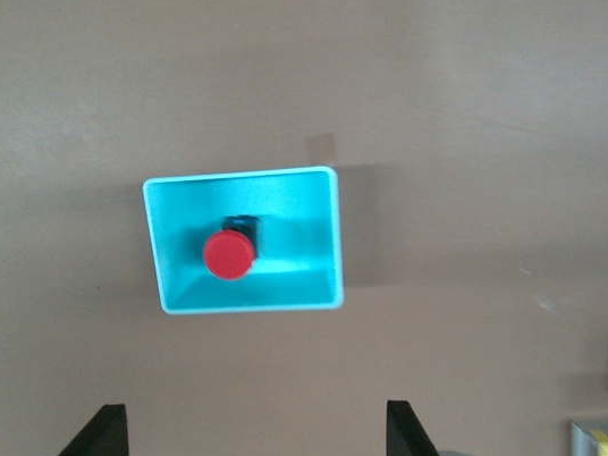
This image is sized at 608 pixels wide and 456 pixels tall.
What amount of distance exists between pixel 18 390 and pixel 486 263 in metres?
0.489

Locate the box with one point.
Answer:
(330, 242)

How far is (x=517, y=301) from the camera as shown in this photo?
403 mm

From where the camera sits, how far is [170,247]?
1.189 feet

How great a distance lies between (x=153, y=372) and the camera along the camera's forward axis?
1.423 ft

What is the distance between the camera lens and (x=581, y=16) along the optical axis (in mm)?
356

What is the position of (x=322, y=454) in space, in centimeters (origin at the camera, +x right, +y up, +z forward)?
(1.9, -23.4, 44.4)

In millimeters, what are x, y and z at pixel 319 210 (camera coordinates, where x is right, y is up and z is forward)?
(13, 15, 394)

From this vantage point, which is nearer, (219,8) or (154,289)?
(219,8)

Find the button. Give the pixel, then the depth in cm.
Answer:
(227, 254), 32.6 cm

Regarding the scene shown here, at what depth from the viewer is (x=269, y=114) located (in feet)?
1.245

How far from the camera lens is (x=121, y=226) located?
0.405 meters

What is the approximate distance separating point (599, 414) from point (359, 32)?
16.45 inches

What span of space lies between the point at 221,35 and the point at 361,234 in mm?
206

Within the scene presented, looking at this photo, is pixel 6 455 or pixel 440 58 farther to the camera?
pixel 6 455

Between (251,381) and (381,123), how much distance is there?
0.275 metres

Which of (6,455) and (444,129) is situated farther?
(6,455)

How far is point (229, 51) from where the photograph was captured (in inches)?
14.60

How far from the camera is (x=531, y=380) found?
41.8 centimetres
